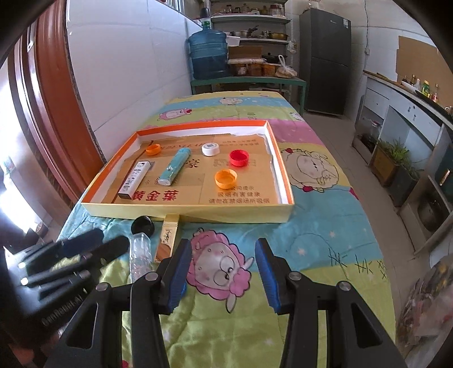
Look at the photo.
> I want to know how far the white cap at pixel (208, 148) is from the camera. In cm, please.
It's about 29 centimetres away.
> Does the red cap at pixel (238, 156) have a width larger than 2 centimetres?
Yes.
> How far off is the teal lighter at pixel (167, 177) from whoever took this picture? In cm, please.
Around 25 centimetres.
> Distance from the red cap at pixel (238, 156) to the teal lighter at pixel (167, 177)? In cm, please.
About 12 centimetres, straight-line.
